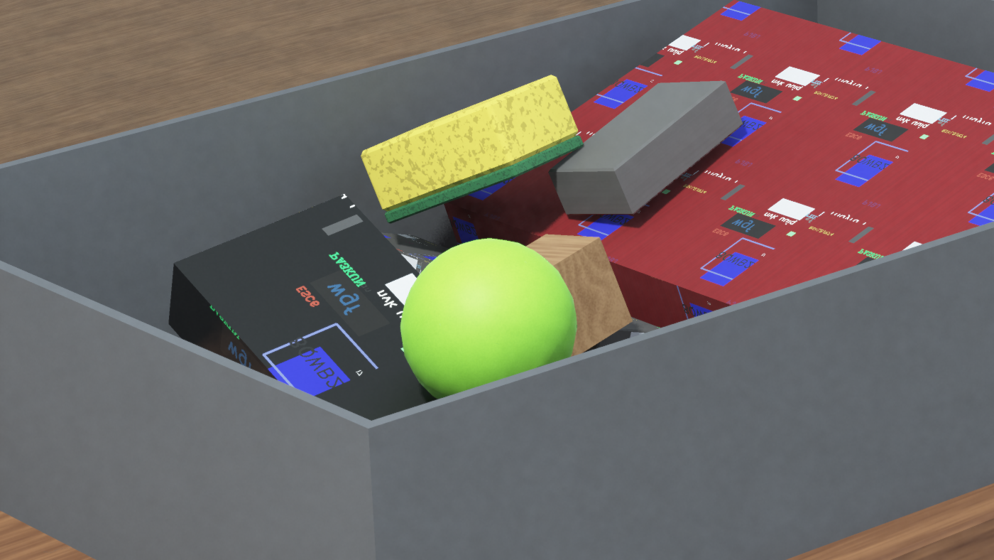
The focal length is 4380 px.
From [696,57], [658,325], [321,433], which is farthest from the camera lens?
[696,57]

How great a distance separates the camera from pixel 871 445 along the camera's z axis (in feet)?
6.22

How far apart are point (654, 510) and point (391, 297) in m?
0.18

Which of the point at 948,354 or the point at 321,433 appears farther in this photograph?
the point at 948,354

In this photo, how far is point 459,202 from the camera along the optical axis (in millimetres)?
2170

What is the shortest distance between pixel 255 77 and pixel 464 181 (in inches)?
127.79

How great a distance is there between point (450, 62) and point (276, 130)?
0.359 ft

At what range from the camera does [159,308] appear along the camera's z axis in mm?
2134

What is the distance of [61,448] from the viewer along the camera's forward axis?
1.92m

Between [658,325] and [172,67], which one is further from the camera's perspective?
[172,67]

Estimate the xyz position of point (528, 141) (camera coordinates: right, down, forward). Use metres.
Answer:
(0.015, -0.066, 2.090)

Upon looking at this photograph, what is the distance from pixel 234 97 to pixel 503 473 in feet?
11.53

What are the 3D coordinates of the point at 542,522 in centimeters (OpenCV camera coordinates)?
(1.8, 9.9, 178.6)

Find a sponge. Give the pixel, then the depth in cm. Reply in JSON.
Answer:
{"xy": [471, 149], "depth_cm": 209.0}

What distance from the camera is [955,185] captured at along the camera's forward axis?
80.55 inches

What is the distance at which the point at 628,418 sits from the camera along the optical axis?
180.2 cm

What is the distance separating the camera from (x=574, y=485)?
1792 mm

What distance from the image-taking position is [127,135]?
6.882 ft
